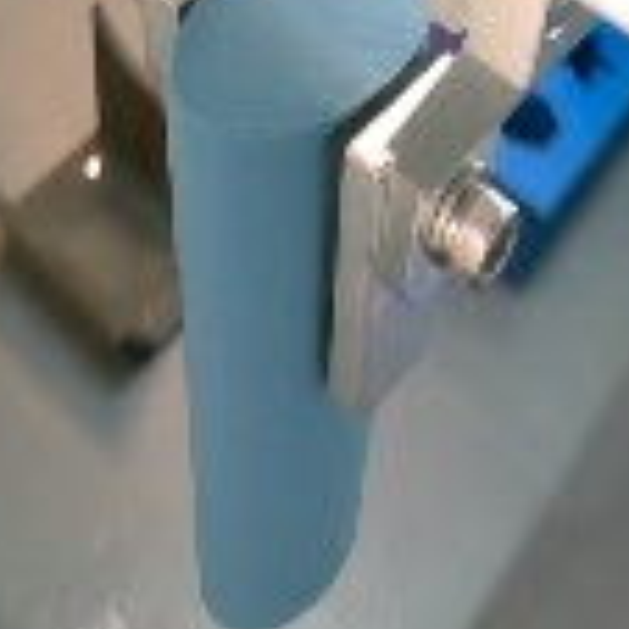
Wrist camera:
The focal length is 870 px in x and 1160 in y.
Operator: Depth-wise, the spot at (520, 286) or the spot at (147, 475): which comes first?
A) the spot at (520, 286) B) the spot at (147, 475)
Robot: B) the spot at (147, 475)
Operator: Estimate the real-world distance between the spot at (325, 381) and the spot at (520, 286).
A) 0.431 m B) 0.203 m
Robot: A) 0.431 m
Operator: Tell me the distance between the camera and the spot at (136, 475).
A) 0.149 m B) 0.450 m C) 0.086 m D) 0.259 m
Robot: B) 0.450 m
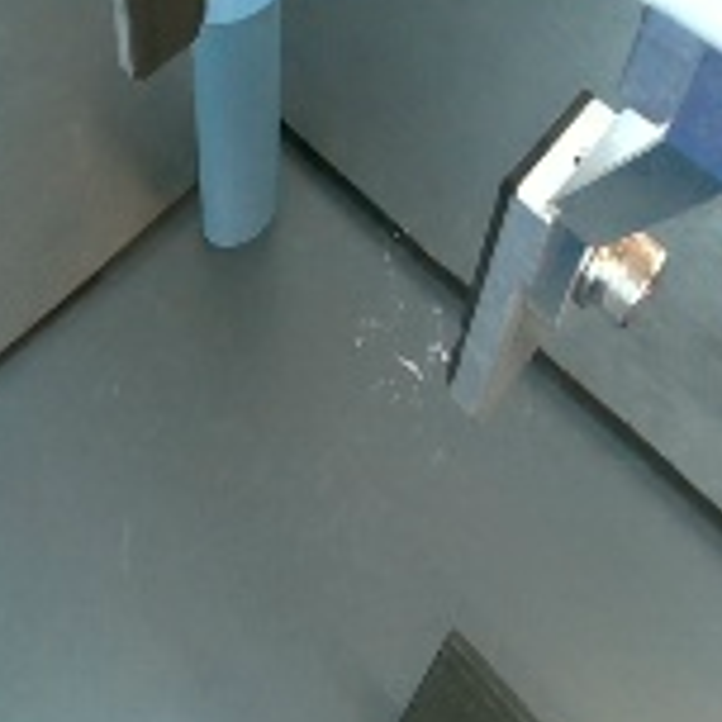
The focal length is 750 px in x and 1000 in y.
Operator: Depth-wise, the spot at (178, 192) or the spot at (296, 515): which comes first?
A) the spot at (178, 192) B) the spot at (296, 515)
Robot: B) the spot at (296, 515)
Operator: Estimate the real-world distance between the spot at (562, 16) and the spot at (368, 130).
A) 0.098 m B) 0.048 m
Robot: A) 0.098 m
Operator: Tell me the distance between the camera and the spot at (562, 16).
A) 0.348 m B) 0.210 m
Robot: A) 0.348 m
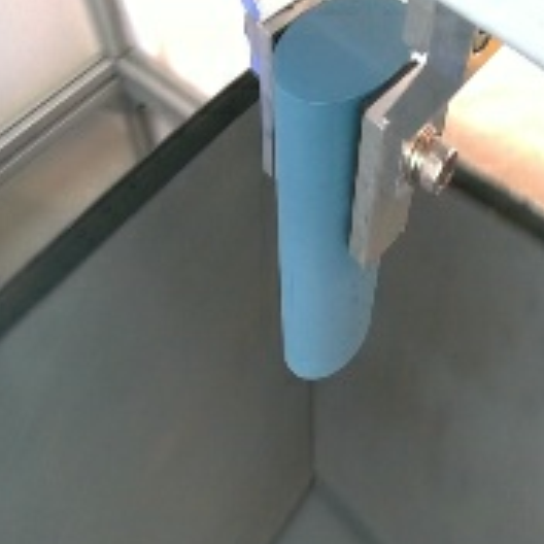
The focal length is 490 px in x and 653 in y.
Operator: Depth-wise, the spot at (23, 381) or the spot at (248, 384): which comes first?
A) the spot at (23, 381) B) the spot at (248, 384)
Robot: A) the spot at (23, 381)
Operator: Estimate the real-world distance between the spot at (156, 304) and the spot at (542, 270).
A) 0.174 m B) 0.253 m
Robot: B) 0.253 m
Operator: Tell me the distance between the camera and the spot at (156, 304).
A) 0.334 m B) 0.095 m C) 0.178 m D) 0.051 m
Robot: A) 0.334 m
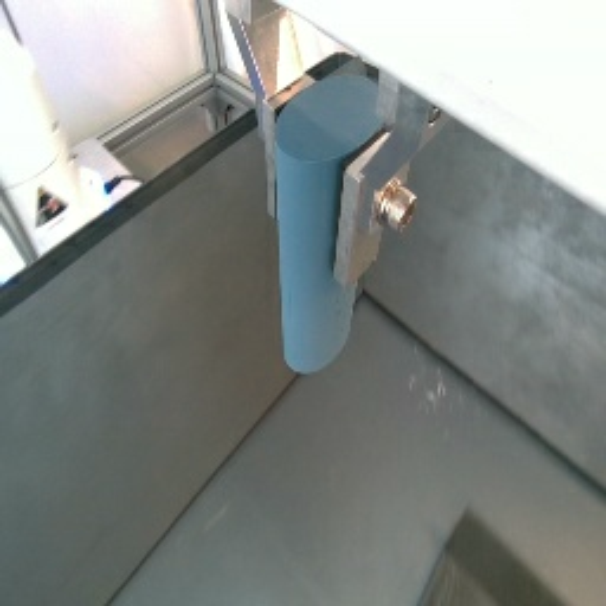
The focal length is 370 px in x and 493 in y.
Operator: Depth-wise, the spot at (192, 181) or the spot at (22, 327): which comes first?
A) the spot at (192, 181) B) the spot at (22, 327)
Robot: B) the spot at (22, 327)
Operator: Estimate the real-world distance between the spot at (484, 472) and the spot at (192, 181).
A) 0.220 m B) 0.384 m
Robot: B) 0.384 m
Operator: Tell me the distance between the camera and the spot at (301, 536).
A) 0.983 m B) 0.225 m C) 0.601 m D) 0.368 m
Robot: D) 0.368 m
